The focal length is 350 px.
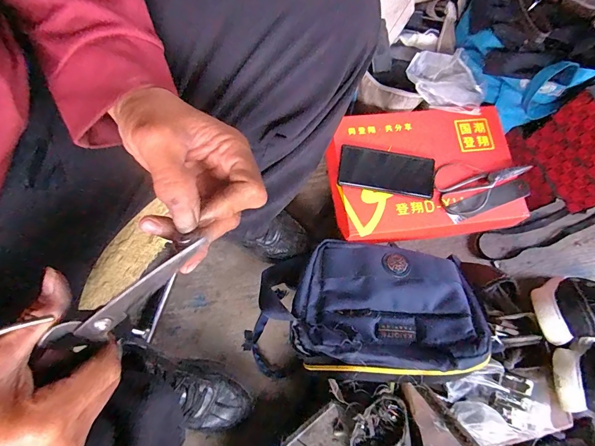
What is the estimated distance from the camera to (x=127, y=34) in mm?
259

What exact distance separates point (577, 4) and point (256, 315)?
676 millimetres

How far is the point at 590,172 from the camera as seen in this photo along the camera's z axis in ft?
1.722

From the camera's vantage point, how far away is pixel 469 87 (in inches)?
22.71

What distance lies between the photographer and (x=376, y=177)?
55.6cm

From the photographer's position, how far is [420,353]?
0.473 m

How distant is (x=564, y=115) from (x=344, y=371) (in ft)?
1.682

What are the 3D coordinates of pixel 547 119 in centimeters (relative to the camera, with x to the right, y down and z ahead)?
(41.2, -17.0, 56.4)

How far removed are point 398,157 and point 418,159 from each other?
0.033m

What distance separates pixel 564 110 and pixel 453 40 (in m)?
0.209

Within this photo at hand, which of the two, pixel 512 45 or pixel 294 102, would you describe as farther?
pixel 512 45

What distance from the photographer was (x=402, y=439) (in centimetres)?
50.5

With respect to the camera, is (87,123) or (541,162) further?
(541,162)

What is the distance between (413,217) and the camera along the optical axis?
21.58 inches

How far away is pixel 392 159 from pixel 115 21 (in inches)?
16.58

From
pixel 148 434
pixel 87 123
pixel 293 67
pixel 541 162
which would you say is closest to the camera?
pixel 87 123

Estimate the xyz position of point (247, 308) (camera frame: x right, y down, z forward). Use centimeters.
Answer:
(-8.7, 15.1, 62.7)

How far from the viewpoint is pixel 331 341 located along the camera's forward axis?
1.620 ft

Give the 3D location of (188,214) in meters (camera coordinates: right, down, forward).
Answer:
(-0.070, -0.006, 0.232)

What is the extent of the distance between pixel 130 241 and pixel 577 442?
0.686 m

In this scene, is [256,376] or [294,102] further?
[256,376]

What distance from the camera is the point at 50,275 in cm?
23.3

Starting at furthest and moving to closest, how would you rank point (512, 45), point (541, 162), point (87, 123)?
point (541, 162), point (512, 45), point (87, 123)
